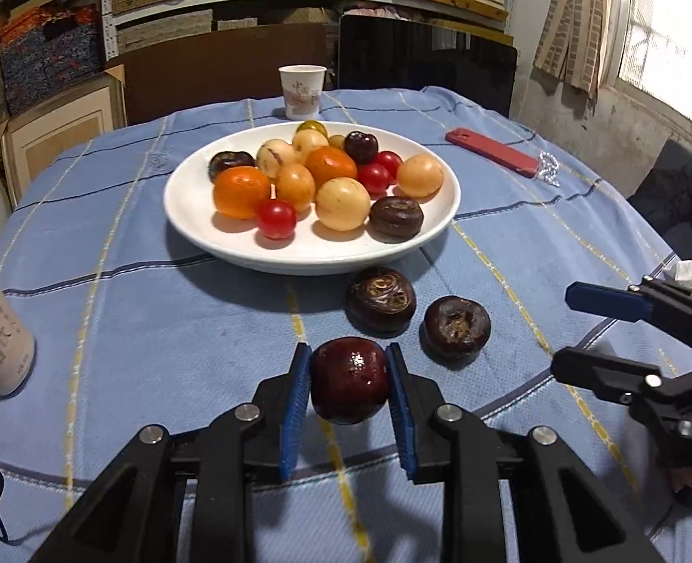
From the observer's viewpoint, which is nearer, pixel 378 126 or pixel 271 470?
pixel 271 470

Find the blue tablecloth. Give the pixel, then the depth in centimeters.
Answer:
(145, 307), 19.0 centimeters

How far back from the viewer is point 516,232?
27.7 cm

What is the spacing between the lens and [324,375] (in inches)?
4.31

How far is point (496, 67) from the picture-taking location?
123.1 cm

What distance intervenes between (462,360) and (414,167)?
0.561 feet

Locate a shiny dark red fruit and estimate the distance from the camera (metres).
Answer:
(350, 380), 0.106 metres

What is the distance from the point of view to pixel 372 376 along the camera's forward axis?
0.107 meters

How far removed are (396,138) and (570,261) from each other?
0.745 ft

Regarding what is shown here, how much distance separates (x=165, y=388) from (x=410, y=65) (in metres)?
1.432

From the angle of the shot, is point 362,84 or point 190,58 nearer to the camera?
point 190,58

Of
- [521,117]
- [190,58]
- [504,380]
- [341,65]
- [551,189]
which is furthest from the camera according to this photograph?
[521,117]

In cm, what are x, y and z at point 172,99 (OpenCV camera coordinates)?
(-66.9, -69.5, 94.0)

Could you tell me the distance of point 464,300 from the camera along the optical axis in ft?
0.607

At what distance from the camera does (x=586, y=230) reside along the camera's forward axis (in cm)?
29.5

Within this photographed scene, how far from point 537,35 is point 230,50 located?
1511mm

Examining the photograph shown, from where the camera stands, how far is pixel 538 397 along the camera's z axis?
16.1 centimetres

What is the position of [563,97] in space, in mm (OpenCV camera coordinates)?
(1107, -931, 1132)

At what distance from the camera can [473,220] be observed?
0.937 ft
